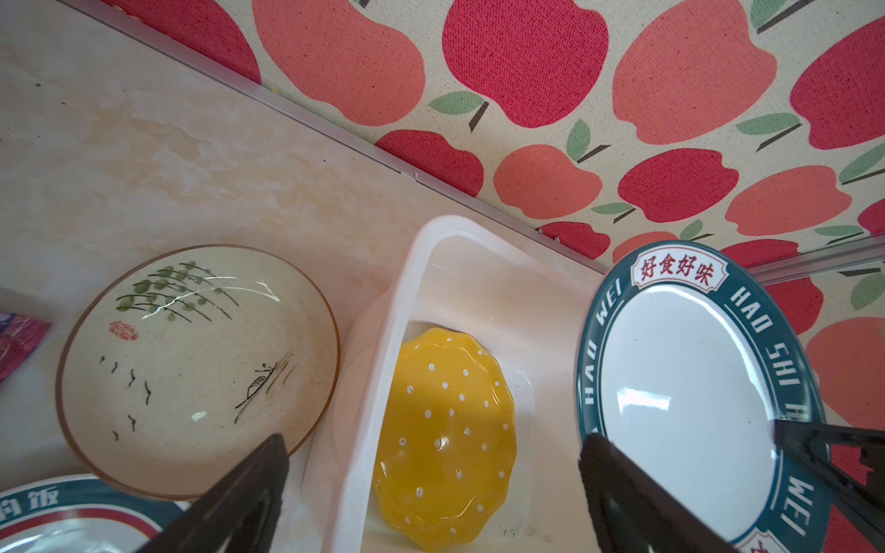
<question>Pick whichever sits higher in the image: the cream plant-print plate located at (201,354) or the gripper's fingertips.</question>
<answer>The cream plant-print plate located at (201,354) is higher in the image.</answer>
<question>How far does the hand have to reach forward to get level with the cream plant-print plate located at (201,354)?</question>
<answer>The forward distance from the fingertips along the gripper's pointing direction to the cream plant-print plate located at (201,354) is 13.7 centimeters.</answer>
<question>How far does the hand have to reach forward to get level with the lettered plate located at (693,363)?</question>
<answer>The forward distance from the fingertips along the gripper's pointing direction to the lettered plate located at (693,363) is 9.3 centimeters.</answer>
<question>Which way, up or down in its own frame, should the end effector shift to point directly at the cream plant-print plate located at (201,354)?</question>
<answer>To aim directly at the cream plant-print plate located at (201,354), the end effector must shift, in its own frame, down.</answer>
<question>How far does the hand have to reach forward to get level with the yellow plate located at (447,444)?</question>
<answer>The forward distance from the fingertips along the gripper's pointing direction to the yellow plate located at (447,444) is 13.9 centimeters.</answer>
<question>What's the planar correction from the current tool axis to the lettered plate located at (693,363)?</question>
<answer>Aligning the claw with the lettered plate located at (693,363) in the end effector's frame takes 16.9 centimeters to the right and 5.5 centimeters down.</answer>
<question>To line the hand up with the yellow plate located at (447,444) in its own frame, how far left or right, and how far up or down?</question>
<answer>In the end effector's frame, pointing the fingers straight at the yellow plate located at (447,444) calls for a shift of 1.0 centimeters to the right and 19.4 centimeters down.</answer>
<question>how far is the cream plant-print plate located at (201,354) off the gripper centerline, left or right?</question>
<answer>With respect to the gripper tips, the lateral displacement of the cream plant-print plate located at (201,354) is 19.4 centimeters to the left.</answer>
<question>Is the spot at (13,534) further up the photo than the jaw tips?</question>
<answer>No.</answer>
